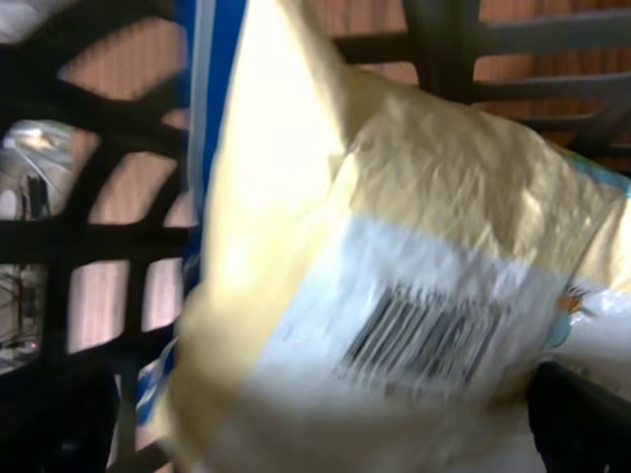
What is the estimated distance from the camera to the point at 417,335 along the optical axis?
0.065 metres

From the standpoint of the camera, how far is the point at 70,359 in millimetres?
101

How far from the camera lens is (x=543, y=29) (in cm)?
6.5

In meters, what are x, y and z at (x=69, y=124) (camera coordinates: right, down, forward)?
(-0.046, -0.021, 0.079)

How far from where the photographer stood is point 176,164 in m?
0.111

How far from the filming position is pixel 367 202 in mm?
54

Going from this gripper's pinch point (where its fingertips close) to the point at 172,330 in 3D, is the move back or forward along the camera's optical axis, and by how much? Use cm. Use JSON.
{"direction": "forward", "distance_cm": 3.8}

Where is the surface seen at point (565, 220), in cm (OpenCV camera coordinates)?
(4.2, -0.3, 7.2)

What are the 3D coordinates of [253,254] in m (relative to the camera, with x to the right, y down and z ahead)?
(-0.009, 0.003, 0.062)

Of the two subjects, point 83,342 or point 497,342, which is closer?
point 497,342

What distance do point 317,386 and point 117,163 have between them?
0.065 meters

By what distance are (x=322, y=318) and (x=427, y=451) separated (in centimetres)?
4.0

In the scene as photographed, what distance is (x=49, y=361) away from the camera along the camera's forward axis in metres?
0.096

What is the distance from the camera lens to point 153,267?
0.390 ft

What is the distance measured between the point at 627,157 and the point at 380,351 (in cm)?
10.0

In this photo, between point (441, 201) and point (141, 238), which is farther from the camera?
point (141, 238)

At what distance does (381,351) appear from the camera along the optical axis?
0.212 ft

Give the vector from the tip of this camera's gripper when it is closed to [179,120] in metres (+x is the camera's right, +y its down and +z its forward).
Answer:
(-0.031, -0.060, 0.001)

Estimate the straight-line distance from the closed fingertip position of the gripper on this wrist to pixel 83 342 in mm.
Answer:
57

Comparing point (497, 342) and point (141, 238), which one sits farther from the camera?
point (141, 238)

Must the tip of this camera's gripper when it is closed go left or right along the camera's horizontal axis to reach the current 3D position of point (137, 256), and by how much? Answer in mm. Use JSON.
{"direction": "left", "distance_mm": 47}

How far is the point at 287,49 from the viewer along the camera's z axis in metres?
0.050

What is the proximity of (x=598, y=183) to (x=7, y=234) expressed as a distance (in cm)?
11.0

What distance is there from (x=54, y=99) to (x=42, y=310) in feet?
0.150
